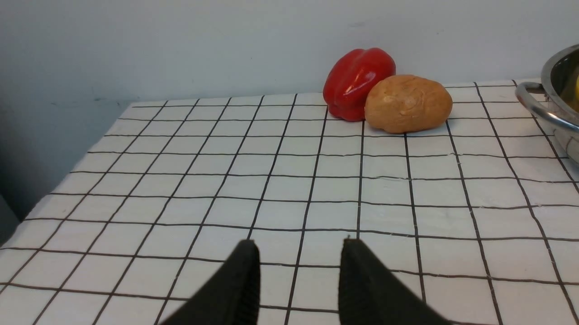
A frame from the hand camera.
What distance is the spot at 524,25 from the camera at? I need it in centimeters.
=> 50.2 centimeters
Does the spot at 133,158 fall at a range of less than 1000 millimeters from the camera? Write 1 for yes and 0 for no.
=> 1
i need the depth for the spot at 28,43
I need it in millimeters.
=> 557 millimeters
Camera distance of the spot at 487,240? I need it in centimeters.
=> 32.3 centimeters
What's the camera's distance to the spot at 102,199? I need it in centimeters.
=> 41.6 centimeters
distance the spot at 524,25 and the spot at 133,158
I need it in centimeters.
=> 49.5 centimeters
